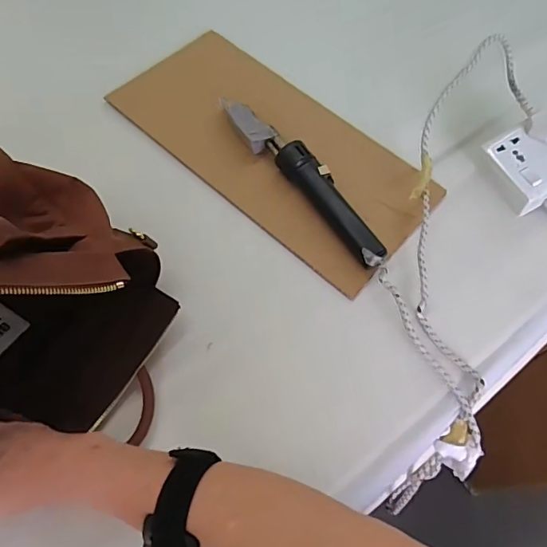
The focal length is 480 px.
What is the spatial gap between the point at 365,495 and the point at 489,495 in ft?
2.842

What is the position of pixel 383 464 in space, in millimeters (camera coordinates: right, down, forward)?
(103, 180, 449)

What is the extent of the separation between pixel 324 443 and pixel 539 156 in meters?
0.395

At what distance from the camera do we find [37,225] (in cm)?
41.8

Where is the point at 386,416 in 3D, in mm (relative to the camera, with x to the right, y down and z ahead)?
(108, 137, 459)

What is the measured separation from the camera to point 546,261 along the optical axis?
0.557 metres

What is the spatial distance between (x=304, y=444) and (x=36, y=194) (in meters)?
0.332

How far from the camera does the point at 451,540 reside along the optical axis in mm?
1210

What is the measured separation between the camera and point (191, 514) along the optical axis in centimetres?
26.7

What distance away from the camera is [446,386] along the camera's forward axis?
1.509 feet

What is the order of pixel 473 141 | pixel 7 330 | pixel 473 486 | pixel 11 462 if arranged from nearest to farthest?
pixel 11 462 → pixel 7 330 → pixel 473 141 → pixel 473 486

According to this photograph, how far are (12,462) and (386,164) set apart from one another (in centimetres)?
47.5

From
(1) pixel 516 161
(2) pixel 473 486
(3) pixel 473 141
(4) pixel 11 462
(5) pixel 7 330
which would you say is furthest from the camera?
(2) pixel 473 486

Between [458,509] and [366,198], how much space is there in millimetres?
995

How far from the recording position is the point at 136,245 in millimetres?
414

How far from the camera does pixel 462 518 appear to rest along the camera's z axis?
118.9cm

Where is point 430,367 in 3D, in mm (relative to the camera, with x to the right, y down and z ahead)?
(152, 91, 462)

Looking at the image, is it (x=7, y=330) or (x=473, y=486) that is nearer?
(x=7, y=330)

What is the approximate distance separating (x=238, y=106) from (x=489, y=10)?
2.458ft

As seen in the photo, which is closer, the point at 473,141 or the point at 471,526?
the point at 473,141

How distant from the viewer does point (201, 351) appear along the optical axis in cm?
45.3

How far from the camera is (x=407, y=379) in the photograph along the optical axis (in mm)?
462
